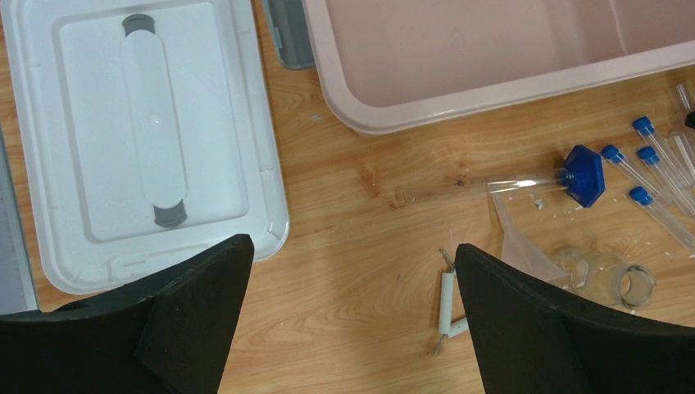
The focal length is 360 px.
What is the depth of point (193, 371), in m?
0.097
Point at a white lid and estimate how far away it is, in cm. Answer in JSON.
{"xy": [146, 123], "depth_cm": 33.1}
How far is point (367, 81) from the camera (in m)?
0.342
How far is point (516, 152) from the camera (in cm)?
34.7
